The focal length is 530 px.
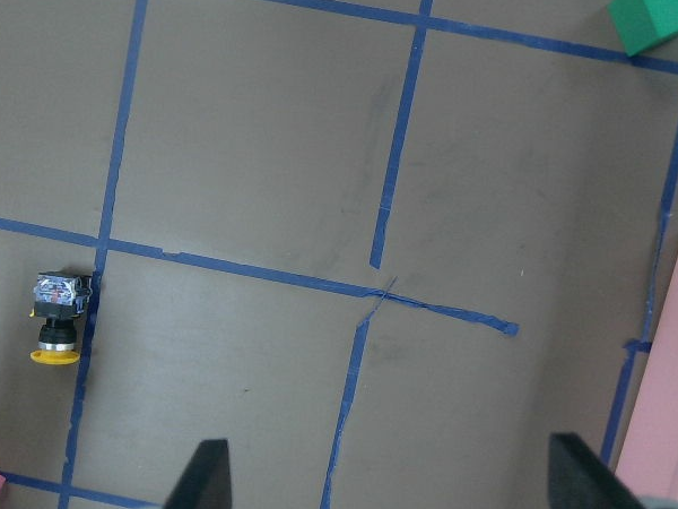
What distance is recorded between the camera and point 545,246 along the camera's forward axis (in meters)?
0.454

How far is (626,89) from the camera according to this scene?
1.449ft

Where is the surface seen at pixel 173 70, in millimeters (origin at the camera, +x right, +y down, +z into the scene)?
(-144, -160, 460)

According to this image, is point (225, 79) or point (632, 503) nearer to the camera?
point (632, 503)

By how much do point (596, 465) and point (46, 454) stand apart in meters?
0.512

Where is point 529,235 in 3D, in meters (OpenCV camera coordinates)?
(0.166, -0.016, 0.454)

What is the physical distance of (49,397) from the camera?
0.485m

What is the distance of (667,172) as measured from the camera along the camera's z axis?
0.445 m

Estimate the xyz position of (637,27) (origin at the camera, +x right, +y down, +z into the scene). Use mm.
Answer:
(236, -179, 410)

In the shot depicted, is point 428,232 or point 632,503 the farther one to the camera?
point 428,232

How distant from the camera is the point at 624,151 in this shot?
0.445m

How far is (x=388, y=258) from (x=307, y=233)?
2.92 inches

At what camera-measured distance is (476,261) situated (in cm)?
45.9

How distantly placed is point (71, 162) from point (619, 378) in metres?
0.522

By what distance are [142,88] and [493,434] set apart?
43.6 cm

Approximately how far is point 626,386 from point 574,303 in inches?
3.44

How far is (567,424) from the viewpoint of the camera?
46.2cm

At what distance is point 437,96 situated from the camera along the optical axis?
0.450 meters

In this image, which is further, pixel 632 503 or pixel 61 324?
pixel 61 324

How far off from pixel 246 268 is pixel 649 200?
35.4 cm

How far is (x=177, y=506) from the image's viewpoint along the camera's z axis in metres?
0.112
